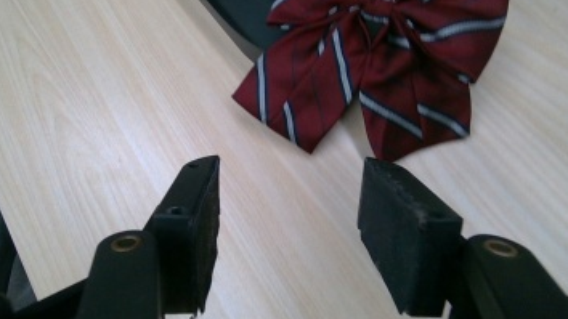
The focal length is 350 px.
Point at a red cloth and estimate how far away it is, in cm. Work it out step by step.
Position in the image: (406, 64)
Endpoints: (268, 23), (468, 87)
Apparent size = sqrt((468 - 268)**2 + (87 - 23)**2) = 210 px
True size ~ 12.2 cm
Distance = focal length * true size / apparent size = 350 * 12.2 / 210 = 20.3 cm
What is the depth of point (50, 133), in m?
0.26
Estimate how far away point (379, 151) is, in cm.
20.8
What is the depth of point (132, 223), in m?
0.23
